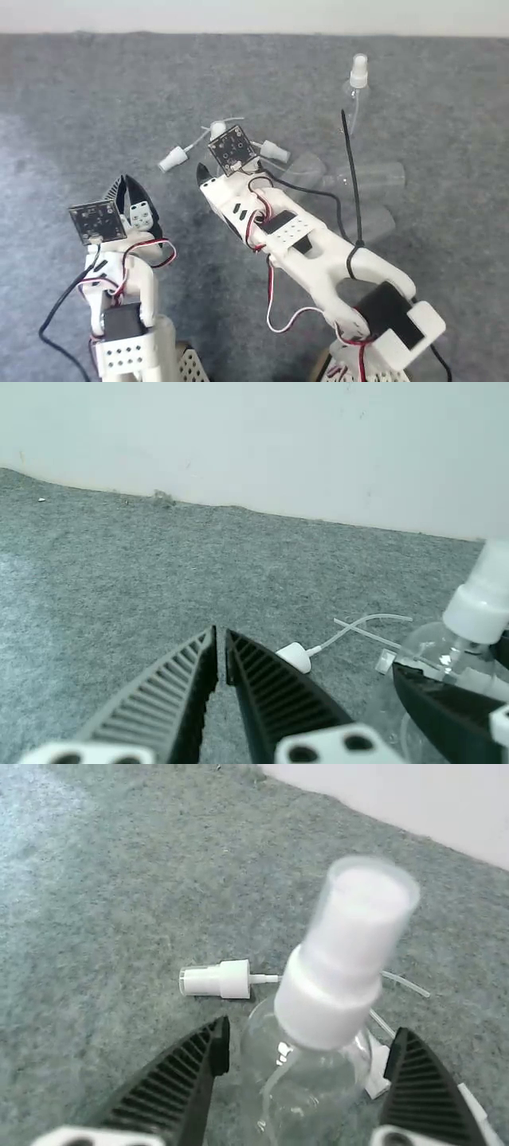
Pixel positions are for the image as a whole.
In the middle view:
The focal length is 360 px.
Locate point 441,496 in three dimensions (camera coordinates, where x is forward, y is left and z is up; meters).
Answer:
(0.498, -0.267, 0.102)

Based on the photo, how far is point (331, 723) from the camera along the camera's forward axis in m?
0.083

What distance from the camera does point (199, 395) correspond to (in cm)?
46.2

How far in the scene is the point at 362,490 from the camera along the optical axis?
1.684 feet

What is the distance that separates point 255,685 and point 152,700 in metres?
0.028

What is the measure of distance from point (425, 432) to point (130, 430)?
390 millimetres

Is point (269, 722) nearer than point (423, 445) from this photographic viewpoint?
Yes

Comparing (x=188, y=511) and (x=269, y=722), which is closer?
(x=269, y=722)

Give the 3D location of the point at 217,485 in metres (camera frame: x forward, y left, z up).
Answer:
(0.548, 0.045, 0.129)

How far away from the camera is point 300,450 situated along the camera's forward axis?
1.606ft

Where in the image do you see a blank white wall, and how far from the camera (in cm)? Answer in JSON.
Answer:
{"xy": [255, 438], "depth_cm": 49.0}

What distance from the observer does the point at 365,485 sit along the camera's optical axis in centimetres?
50.8

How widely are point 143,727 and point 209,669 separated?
0.120 ft

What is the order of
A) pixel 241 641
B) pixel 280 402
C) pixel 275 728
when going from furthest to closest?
pixel 280 402 → pixel 241 641 → pixel 275 728

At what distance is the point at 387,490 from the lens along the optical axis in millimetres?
506

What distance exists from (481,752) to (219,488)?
0.503 m

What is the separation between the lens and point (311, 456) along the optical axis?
494mm

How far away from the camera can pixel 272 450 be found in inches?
19.63
